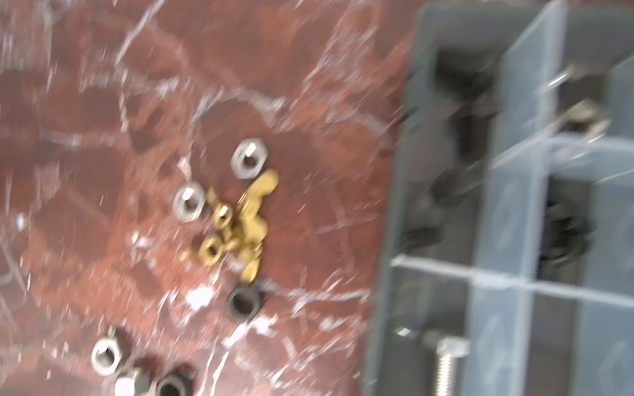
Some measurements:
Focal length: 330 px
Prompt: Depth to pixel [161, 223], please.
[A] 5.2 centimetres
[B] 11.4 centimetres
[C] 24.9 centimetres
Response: C

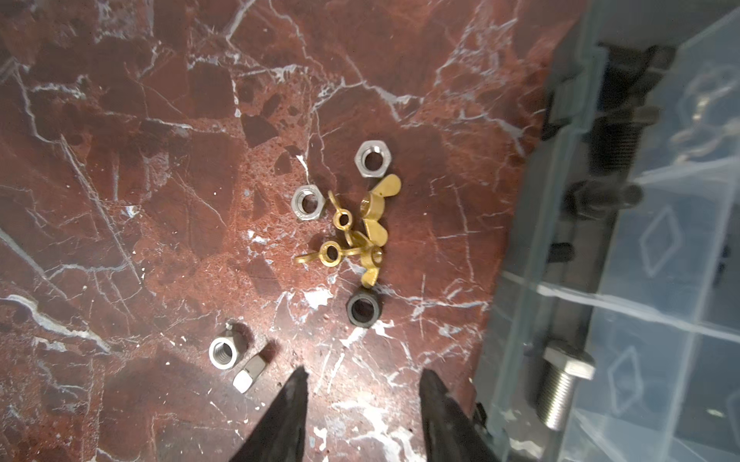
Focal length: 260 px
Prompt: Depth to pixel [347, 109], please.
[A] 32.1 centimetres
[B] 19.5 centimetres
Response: B

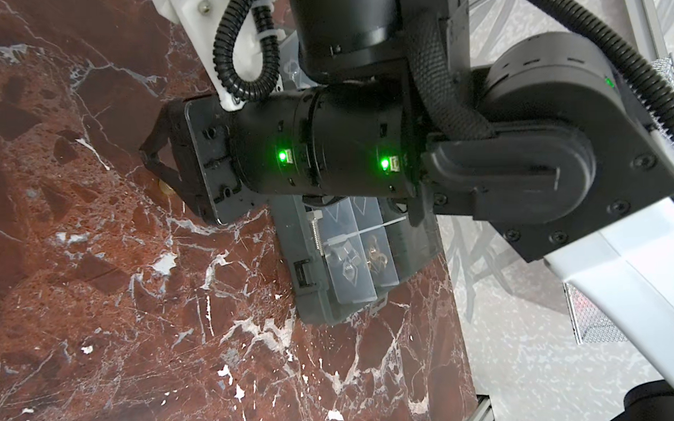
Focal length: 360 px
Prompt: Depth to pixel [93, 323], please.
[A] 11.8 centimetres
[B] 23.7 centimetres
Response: B

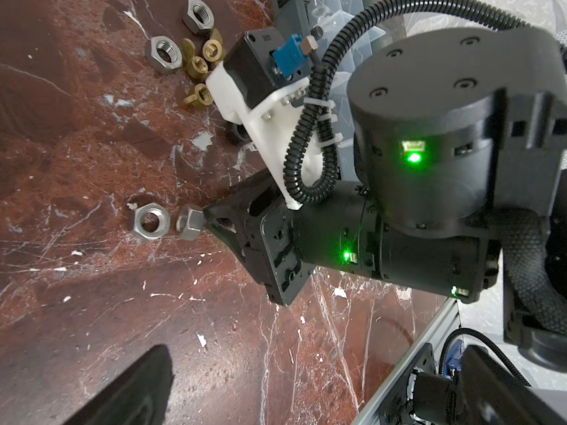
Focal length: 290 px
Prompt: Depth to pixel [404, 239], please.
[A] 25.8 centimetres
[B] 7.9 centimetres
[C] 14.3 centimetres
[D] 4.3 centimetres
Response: C

